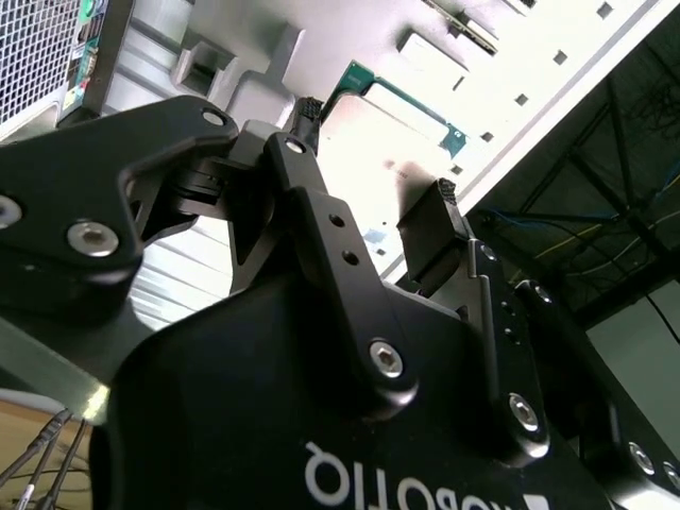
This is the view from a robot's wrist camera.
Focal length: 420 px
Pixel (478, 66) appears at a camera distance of 327 millimetres.
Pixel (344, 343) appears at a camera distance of 68 millimetres.
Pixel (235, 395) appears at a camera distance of 61 millimetres.
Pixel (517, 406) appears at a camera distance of 77 millimetres.
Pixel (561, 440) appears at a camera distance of 88 millimetres.
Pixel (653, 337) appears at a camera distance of 1122 millimetres.
